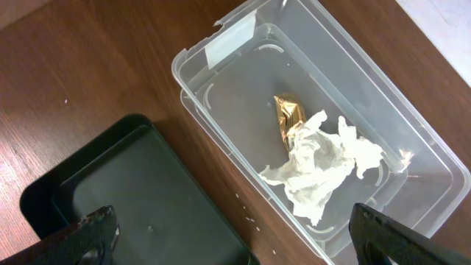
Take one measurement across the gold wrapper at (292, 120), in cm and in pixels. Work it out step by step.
Actual size ≈ 3.8 cm
Endpoints: (278, 124), (305, 118)
Apparent size = √((305 − 278)² + (124 − 118)²) = 28 px
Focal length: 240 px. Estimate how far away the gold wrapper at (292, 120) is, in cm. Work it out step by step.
Distance = focal length × actual size ÷ apparent size = 240 × 3.8 ÷ 28 = 32.6 cm
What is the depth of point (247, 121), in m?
0.355
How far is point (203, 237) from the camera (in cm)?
33.2
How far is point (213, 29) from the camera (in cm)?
37.2
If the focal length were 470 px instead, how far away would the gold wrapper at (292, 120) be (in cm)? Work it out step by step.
Distance = focal length × actual size ÷ apparent size = 470 × 3.8 ÷ 28 = 63.8 cm
